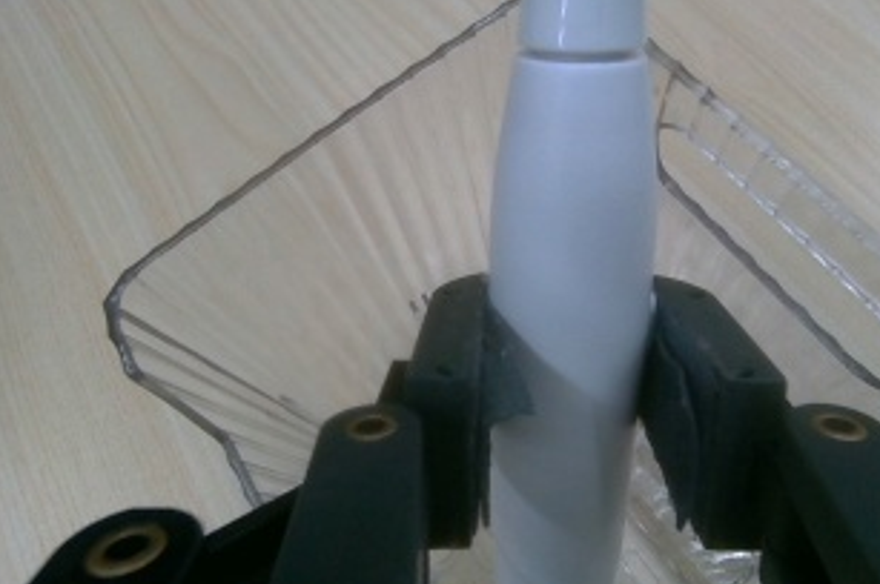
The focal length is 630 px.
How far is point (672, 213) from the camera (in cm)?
21.4
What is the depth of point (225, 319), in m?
0.207
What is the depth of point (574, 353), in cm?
8.6
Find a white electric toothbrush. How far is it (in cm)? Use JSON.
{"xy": [571, 247], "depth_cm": 8.2}
